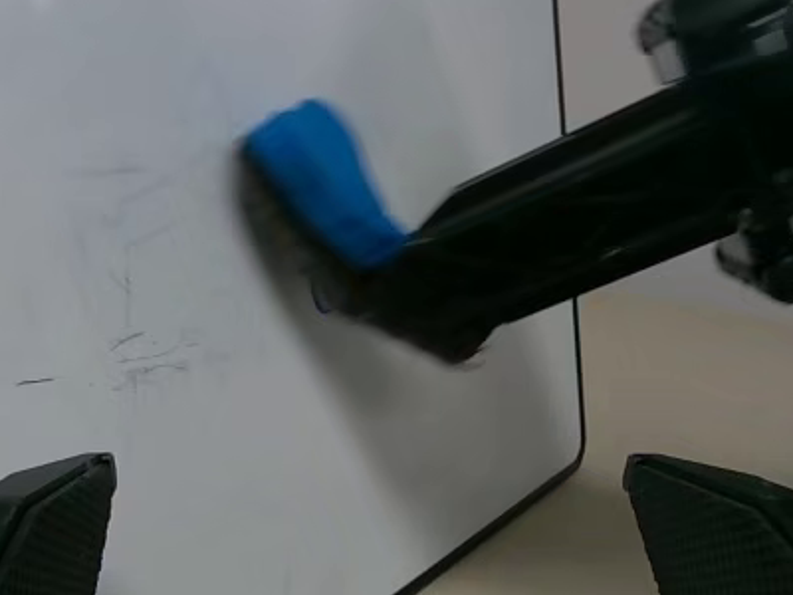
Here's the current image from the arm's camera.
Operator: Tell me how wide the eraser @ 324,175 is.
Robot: Around 2 centimeters, I'd say.
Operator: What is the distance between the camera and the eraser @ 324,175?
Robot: It's roughly 16 centimeters from the lens.
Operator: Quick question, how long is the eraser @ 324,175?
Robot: Roughly 4 centimeters at its longest.
